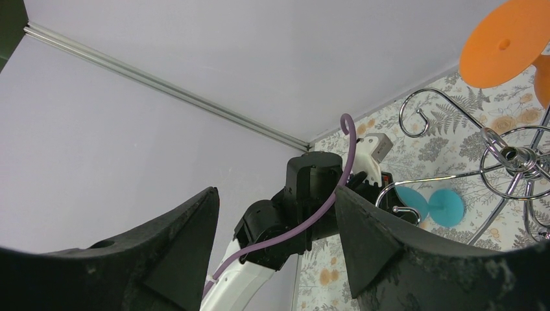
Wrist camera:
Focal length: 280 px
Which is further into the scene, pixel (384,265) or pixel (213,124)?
Pixel (213,124).

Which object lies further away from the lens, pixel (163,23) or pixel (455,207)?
Pixel (163,23).

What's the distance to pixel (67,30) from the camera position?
0.758 meters.

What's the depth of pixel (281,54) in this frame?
0.720 meters.

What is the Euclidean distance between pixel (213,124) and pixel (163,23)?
0.371 meters.

